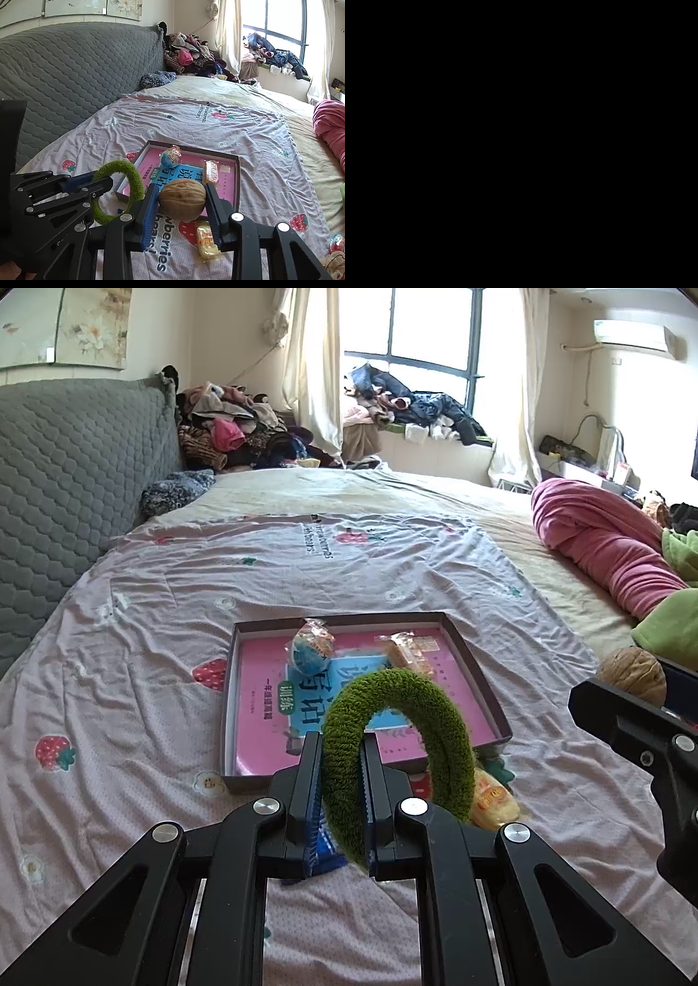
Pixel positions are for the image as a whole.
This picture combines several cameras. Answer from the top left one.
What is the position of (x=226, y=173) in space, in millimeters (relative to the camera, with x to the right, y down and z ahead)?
(159, 100, 438)

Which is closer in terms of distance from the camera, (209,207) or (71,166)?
(209,207)

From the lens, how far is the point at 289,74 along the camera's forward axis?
1.954 metres

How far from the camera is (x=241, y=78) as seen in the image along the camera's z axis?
222.6cm

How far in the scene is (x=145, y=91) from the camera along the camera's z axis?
1130mm

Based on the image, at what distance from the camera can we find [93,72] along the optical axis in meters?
0.798

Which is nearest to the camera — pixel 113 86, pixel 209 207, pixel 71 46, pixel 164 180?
pixel 209 207

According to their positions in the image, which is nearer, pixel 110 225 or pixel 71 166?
pixel 110 225

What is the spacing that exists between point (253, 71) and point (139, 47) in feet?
6.333

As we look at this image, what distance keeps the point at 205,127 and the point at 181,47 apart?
4.950ft

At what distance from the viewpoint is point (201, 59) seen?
5.614 feet

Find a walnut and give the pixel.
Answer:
(182,202)

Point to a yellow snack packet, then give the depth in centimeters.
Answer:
(207, 243), 25.1 centimeters

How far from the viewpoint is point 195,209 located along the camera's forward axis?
10.0cm

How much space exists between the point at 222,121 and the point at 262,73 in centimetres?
224.2

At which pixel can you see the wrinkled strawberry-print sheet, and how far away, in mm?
(260,134), 593 mm

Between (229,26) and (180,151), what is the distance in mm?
2379

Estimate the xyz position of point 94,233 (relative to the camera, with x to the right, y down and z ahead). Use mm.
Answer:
(-42, 48, 64)

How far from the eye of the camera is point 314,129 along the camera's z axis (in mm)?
609

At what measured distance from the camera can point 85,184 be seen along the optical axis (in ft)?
0.474
